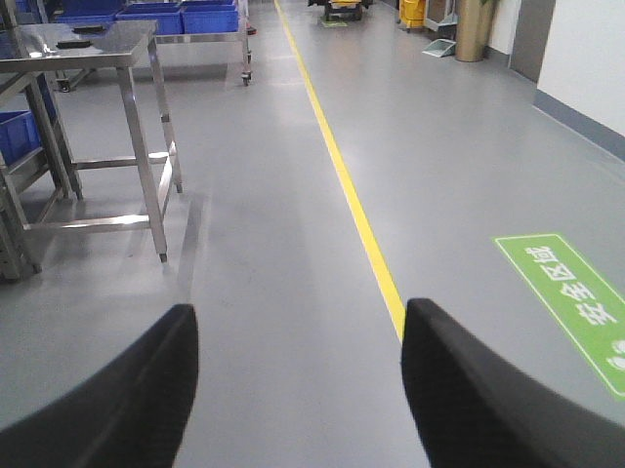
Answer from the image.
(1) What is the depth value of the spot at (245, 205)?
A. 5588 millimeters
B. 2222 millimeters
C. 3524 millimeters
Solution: B
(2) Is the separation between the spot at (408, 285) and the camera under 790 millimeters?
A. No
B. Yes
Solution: A
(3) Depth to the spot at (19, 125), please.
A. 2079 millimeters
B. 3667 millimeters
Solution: A
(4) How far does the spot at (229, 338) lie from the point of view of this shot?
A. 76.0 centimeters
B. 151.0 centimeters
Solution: B
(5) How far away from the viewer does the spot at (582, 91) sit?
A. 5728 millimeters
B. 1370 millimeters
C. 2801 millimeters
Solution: C
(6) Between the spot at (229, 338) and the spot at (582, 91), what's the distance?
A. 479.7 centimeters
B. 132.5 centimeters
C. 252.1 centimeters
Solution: C
